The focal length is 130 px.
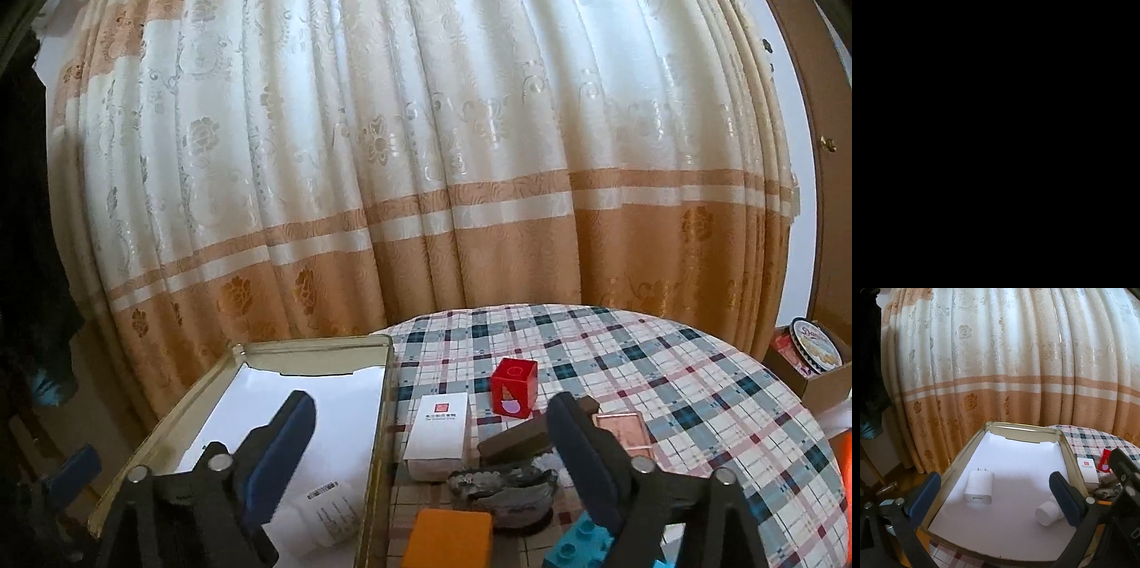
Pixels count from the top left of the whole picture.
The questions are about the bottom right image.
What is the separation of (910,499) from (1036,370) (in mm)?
496

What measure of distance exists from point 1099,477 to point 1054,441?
0.149 metres

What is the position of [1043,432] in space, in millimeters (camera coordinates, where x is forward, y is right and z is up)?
(323, 111, -11)

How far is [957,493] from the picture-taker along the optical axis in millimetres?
178

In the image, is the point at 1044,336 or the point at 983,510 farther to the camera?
the point at 1044,336

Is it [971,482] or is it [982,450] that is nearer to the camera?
[971,482]

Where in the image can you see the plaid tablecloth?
(1095, 439)

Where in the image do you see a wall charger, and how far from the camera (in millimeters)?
[979, 487], 171 millimeters

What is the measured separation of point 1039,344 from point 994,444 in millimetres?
400

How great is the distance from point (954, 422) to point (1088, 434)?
24.87 inches

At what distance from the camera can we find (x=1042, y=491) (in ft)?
0.627

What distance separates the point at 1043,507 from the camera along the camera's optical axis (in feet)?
0.428

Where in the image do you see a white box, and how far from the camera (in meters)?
(1089, 470), 0.199 meters

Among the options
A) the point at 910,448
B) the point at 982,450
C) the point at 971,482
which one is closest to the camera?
the point at 971,482

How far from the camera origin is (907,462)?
0.998 metres

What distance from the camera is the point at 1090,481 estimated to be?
174 millimetres

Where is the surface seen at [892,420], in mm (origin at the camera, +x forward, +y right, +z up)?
(819, -885, 80)

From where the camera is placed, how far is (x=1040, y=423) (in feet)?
1.743

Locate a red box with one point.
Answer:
(1105, 463)

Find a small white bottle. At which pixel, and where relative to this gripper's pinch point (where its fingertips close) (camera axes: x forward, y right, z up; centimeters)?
(1048,513), offset (-0.7, 6.3, -5.5)

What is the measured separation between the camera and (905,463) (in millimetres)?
998

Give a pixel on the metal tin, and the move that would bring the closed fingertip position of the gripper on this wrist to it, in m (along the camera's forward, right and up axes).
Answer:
(963,448), offset (0.095, -0.057, 0.006)

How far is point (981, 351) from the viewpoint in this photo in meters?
0.542
